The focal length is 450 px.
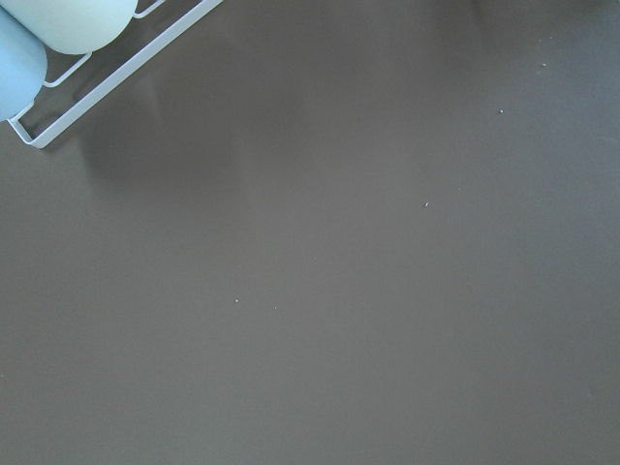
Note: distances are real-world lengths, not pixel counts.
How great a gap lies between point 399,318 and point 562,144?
0.589 feet

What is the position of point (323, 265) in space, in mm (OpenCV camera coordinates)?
(10, 24, 345)

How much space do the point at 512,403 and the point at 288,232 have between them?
0.21 m

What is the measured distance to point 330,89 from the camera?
0.35 metres

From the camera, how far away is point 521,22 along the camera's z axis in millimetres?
346

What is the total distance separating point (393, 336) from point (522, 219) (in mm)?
131

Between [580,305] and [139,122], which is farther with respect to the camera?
[139,122]

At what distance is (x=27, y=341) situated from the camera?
0.35m

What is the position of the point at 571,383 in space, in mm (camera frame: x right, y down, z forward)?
(192, 109, 331)

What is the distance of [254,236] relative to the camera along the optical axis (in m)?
0.35

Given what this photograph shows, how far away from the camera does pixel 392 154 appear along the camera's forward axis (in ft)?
1.13

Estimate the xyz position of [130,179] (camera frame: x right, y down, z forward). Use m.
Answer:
(-0.142, -0.044, 0.356)

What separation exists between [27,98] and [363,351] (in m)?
0.28

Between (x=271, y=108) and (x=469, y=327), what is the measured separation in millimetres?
226

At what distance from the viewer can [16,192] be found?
1.181ft

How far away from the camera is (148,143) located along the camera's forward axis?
356 mm

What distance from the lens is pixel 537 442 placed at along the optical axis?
33.0 centimetres

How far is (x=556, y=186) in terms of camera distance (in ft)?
1.11

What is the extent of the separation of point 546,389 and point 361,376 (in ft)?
0.45
